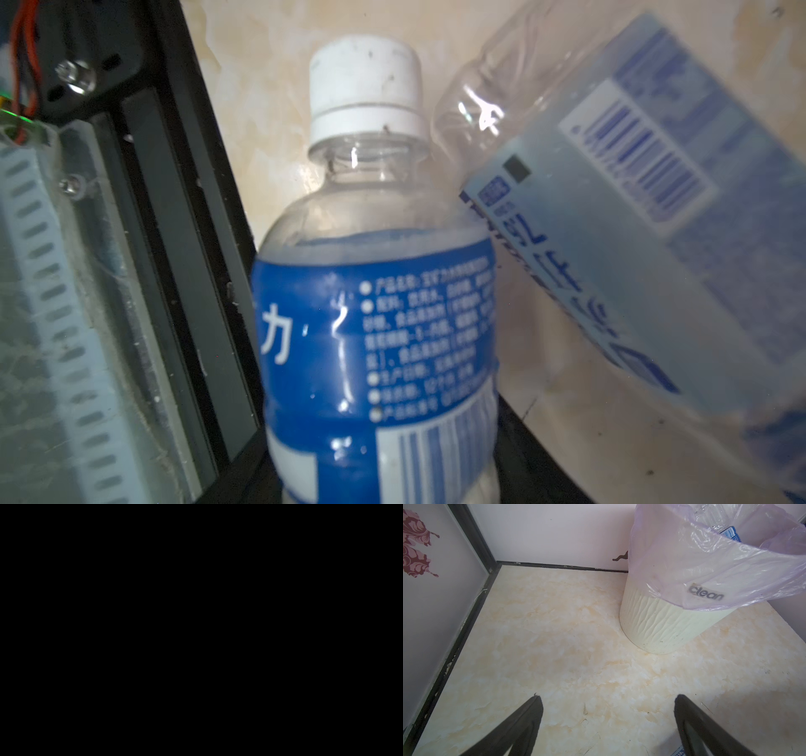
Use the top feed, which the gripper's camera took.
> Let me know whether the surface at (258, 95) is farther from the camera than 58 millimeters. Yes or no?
Yes.
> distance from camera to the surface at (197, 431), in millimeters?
140 millimeters.
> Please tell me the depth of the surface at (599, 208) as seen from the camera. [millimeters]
64 millimeters.
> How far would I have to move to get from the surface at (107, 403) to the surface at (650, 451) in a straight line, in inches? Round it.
10 inches.
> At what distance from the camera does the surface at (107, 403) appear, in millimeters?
146 millimeters.
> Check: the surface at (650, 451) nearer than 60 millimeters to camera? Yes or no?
No.
